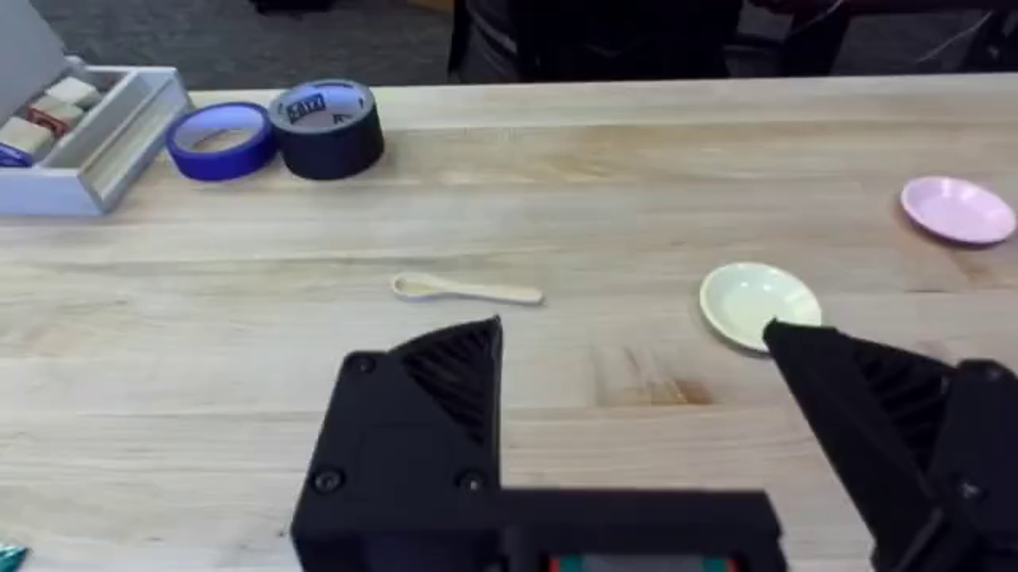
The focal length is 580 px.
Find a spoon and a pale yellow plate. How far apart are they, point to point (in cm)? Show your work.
Spoon: pixel (415, 286), depth ≈ 42.7 cm
Pale yellow plate: pixel (751, 293), depth ≈ 41.3 cm
Gap across the image ≈ 24.2 cm
Depth gap = 42.7 − 41.3 = 1.4 cm
Distance = √(gap across the image² + depth gap²) = √(24.2² + 1.4²) = 24.2 cm
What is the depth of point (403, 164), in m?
0.53
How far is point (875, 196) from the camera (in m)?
0.49
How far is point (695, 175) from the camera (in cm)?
51.4
